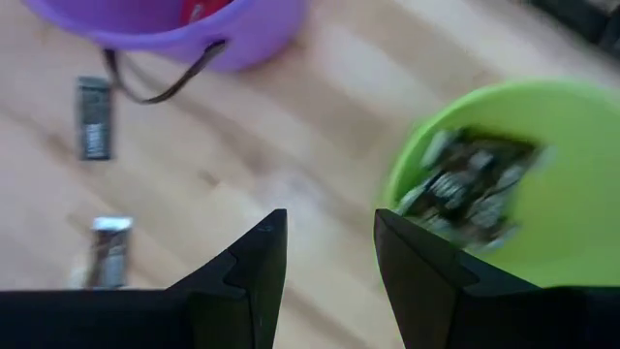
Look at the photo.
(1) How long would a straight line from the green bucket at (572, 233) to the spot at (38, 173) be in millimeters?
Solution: about 469mm
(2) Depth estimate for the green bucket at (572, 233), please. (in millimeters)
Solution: about 210mm
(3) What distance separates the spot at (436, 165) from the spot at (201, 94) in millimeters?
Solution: about 219mm
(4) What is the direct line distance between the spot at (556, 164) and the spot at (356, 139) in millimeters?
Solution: about 148mm
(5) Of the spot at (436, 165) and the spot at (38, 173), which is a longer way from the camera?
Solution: the spot at (38, 173)
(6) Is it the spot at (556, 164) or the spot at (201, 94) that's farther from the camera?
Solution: the spot at (201, 94)
